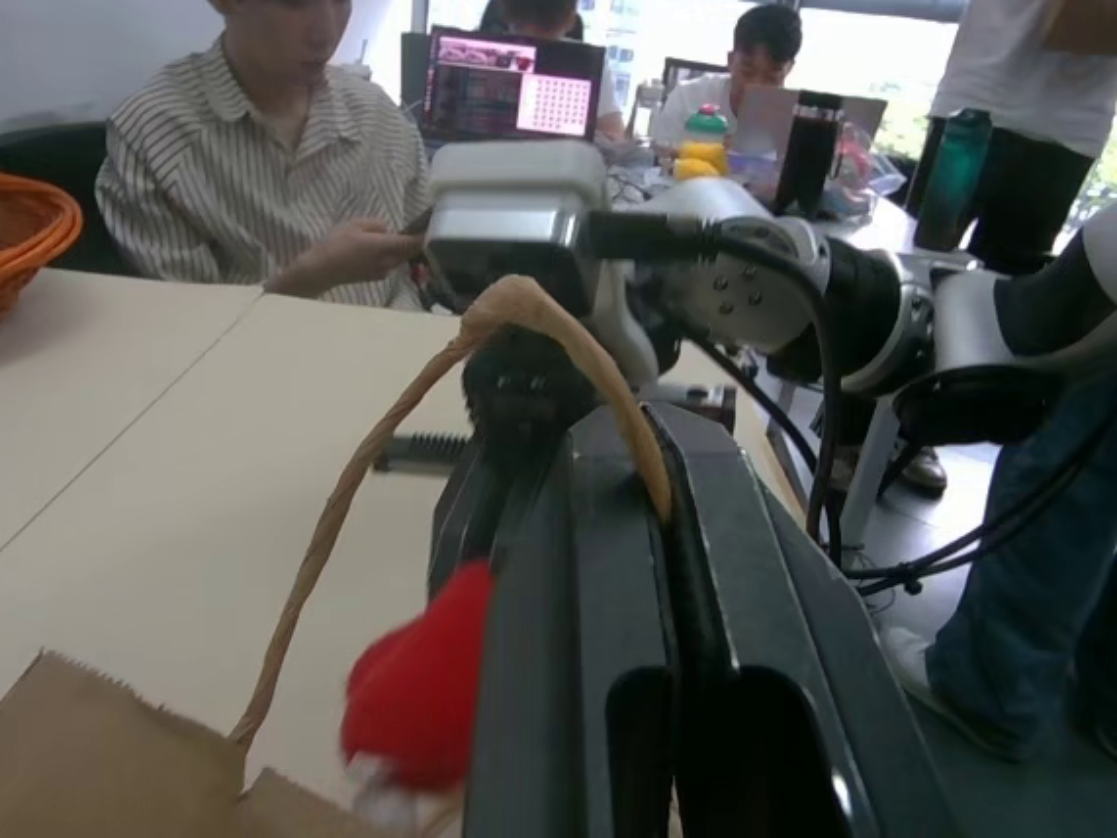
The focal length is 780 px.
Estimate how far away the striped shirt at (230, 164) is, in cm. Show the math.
Real size: about 38.1 cm
Endpoints: (102, 214), (392, 103)
Size in pixels = sqrt((392 - 102)^2 + (214 - 103)^2) = 311 px
Depth = focal length * real size / size in pixels = 780 * 38.1 / 311 = 95.6 cm
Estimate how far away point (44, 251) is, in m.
0.590
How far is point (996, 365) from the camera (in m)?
0.320
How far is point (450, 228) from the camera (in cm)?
18.8
